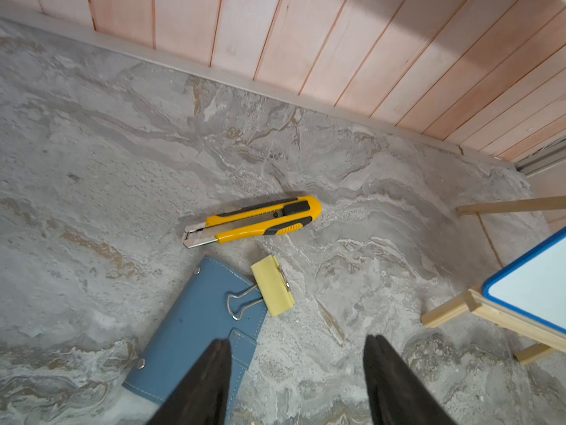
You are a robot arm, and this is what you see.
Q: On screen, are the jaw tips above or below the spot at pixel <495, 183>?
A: The jaw tips appear below the spot at pixel <495, 183> in the frame.
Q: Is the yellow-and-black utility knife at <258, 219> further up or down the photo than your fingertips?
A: In the photo, the yellow-and-black utility knife at <258, 219> appears further up.
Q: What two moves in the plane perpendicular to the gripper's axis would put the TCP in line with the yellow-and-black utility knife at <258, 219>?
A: The in-plane displacement from the gripper axis to the yellow-and-black utility knife at <258, 219> amounts to 42 mm to the left and 56 mm down.
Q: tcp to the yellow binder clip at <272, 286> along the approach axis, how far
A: Around 123 mm forward.
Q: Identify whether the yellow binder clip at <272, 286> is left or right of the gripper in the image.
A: left
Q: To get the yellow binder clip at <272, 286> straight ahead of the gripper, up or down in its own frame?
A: In the gripper's frame, the vertical direction toward the yellow binder clip at <272, 286> is down.
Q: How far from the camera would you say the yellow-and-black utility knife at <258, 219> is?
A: Estimated at 276 mm.
